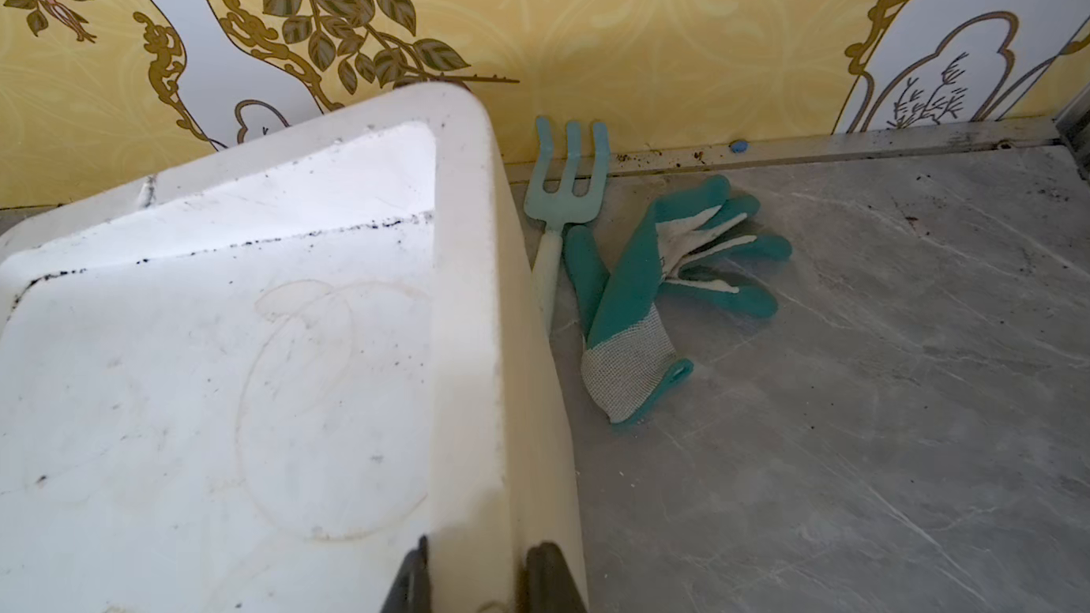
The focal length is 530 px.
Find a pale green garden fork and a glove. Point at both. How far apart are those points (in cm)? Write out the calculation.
Pale green garden fork: pixel (561, 210), depth: about 42.9 cm
Glove: pixel (693, 226), depth: about 36.8 cm
Difference in the image plane: about 8.2 cm
Depth difference = 42.9 - 36.8 = 6.1 cm
Total distance = sqrt(difference in the image plane^2 + depth difference^2) = sqrt(8.2^2 + 6.1^2) = 10.2 cm
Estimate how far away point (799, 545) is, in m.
0.30
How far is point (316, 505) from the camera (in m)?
0.13
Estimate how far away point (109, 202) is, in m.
0.21
